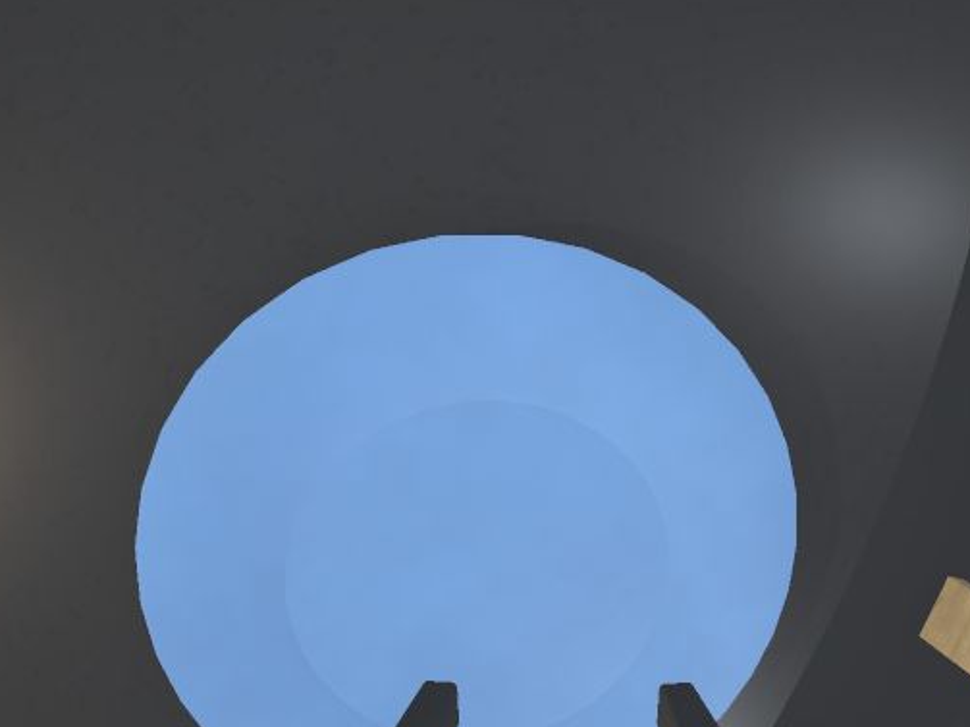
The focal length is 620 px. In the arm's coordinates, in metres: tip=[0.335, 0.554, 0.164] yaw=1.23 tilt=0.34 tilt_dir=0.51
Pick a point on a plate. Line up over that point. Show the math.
Plate: pixel (465, 525)
Spot straight below the gripper: (481, 512)
Error right in the picture ≈ -0.006 m
Error up in the picture ≈ -0.004 m
Picture right, in the arm's axes = (cos(yaw), sin(yaw)) = (cos(1.23), sin(1.23)) = (0.334, 0.942)
Picture up, in the arm's axes = (-sin(yaw), cos(yaw)) = (-0.942, 0.334)
Move = error right * picture right + error up * picture up = -0.006 * (0.334, 0.942) + (-0.004) * (-0.942, 0.334) = (0.002, -0.007) m
New position = tip + move = (0.335, 0.554) + (0.002, -0.007) = (0.337, 0.547) m
Length of the move = sqrt(0.002^2 + (-0.007)^2) = 0.007 m
Lined up before the move (within 0.02 m)? 0.007 < 0.02, so yes
